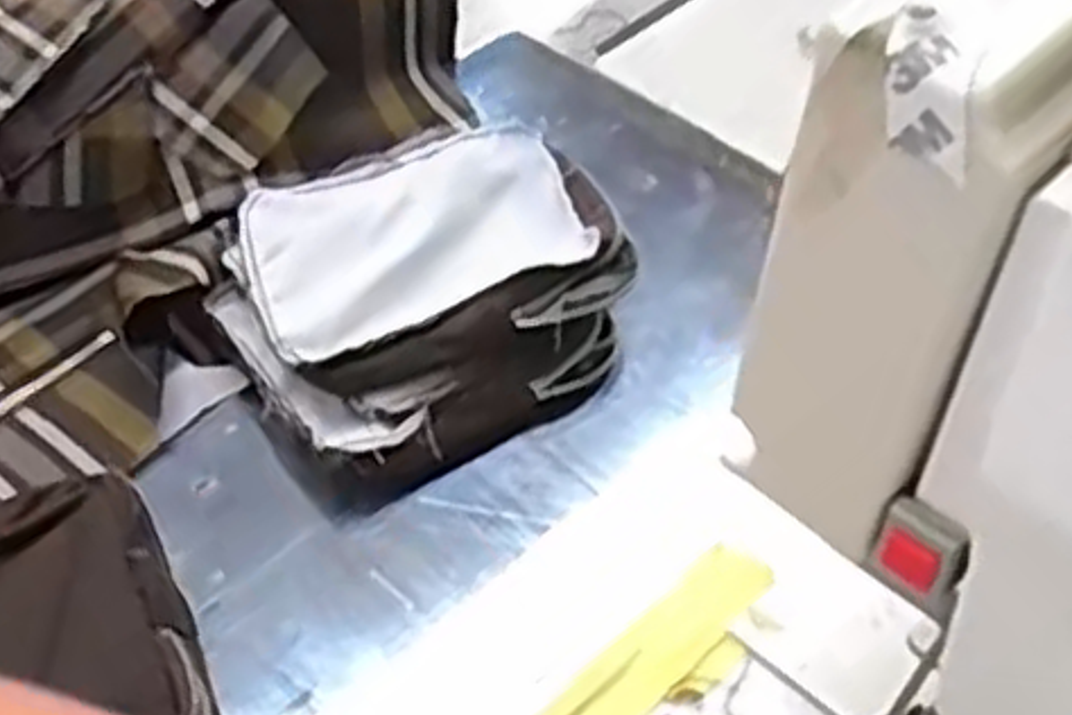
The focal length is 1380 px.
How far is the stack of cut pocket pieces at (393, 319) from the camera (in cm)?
53.4
